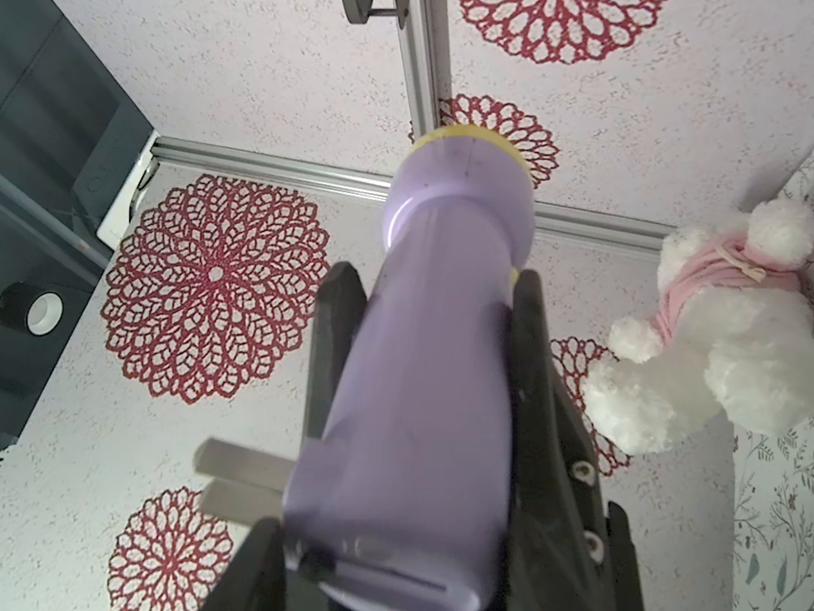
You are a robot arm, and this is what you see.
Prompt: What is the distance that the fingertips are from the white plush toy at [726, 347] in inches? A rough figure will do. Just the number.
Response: 16

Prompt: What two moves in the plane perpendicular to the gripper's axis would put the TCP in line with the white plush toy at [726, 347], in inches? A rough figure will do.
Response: 10 right and 7 down

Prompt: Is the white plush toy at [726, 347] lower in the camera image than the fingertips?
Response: no

